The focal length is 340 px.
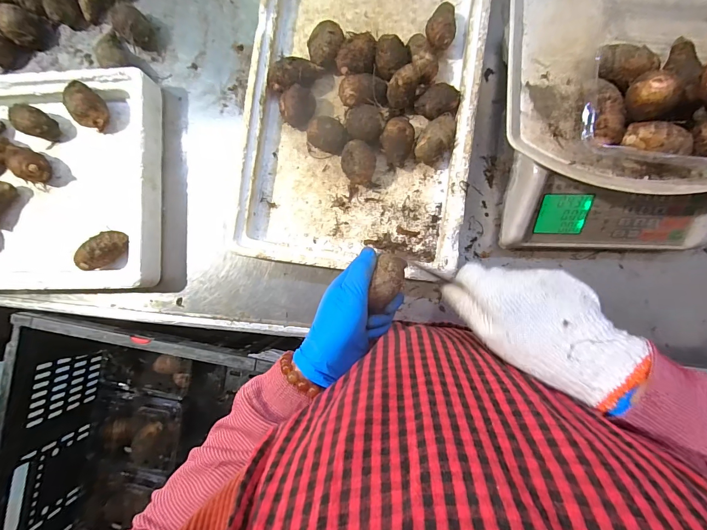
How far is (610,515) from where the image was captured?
14.1 centimetres

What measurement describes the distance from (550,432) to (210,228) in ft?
1.489

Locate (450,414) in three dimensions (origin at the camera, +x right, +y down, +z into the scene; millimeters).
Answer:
(55, 86, 194)

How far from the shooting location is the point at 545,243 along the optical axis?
436 mm

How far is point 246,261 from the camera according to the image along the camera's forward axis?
1.595 ft

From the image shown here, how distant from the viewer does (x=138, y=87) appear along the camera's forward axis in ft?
1.515

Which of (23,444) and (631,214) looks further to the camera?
(23,444)

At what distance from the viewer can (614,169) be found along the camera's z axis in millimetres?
353

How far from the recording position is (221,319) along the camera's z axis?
49.0 centimetres

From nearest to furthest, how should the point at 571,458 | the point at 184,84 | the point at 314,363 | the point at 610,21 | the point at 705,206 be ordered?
the point at 571,458 → the point at 314,363 → the point at 610,21 → the point at 705,206 → the point at 184,84

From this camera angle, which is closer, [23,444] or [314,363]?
[314,363]

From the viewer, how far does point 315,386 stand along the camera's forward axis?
282mm

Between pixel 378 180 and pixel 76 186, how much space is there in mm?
442

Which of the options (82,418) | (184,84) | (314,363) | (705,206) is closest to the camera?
(314,363)

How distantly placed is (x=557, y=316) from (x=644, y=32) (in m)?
0.339

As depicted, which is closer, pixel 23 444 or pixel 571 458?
pixel 571 458

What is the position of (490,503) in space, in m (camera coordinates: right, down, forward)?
(0.058, 0.101, 0.144)

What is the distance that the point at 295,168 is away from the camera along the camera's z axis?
471 millimetres

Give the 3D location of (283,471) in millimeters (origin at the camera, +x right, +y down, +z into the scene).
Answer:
(-38, 112, 184)

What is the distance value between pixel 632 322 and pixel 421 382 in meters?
0.406

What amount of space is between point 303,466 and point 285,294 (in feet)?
1.039

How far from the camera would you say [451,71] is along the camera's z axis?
46.5 centimetres

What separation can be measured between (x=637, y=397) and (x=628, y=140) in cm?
24.5
